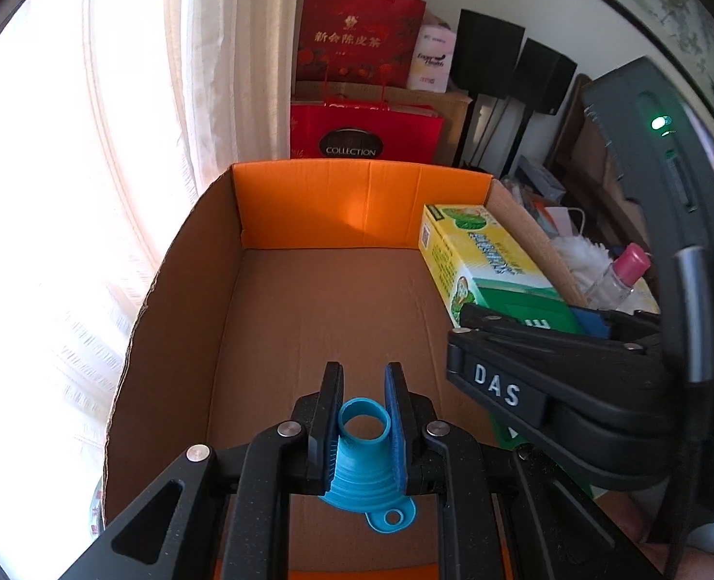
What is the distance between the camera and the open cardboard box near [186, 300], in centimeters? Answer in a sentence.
From where the picture was taken, the open cardboard box near [186, 300] is about 16.9 cm away.
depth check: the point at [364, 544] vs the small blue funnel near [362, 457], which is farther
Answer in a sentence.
Between the small blue funnel near [362, 457] and the point at [364, 544], the one that lies farther from the camera is the point at [364, 544].
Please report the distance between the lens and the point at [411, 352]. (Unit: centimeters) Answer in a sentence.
In this image, the depth of the point at [411, 352] is roughly 22.7 cm.
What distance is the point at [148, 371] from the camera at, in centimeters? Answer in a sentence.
Along the camera's viewing axis, the point at [148, 371] is 12.2 cm out.
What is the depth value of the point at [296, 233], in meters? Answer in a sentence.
The camera sees the point at [296, 233] at a depth of 0.274 m.
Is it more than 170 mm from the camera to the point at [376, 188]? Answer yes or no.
Yes.
